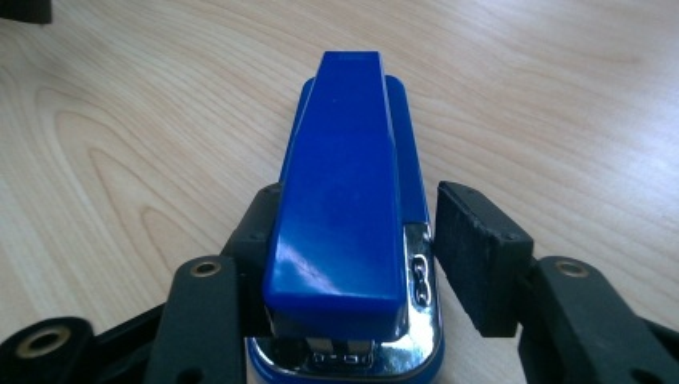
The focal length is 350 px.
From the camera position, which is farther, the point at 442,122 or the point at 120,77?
the point at 120,77

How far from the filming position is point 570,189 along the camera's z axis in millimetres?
137

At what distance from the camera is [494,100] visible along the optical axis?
168 mm

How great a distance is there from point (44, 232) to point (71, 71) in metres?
0.112

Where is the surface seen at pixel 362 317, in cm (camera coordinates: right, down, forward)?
(0.3, 1.8, 5.1)

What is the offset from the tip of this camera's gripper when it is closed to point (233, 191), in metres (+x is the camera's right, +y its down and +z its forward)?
(-0.052, -0.007, 0.031)

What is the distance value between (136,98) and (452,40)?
176 mm

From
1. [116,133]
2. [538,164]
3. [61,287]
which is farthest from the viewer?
[116,133]

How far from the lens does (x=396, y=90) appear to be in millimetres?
158

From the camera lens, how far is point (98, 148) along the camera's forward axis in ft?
0.531

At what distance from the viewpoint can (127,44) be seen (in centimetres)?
21.3

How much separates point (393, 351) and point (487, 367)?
0.104 ft

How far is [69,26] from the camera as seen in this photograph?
22.8cm

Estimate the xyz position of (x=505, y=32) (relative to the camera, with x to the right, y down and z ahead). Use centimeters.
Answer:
(9.7, -9.3, 20.1)

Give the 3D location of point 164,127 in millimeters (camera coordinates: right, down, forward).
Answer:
(-85, -31, 168)

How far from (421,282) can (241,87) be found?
0.453ft

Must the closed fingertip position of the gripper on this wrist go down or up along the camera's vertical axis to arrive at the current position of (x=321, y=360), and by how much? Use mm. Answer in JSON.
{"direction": "down", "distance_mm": 39}

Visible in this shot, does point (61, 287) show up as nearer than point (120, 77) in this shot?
Yes

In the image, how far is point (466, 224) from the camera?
3.10 inches

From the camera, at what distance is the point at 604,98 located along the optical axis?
166 millimetres

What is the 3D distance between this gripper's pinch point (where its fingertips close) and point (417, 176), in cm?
2.7

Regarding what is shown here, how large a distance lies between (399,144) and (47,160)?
0.522 ft

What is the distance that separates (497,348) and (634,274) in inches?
2.21

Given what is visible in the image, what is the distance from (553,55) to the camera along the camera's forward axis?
7.36 inches

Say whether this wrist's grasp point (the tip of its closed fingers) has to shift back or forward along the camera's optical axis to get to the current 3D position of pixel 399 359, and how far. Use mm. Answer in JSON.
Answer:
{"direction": "back", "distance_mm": 20}

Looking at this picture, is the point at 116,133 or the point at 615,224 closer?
the point at 615,224

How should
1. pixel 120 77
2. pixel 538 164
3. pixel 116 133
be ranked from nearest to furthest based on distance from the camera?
1. pixel 538 164
2. pixel 116 133
3. pixel 120 77
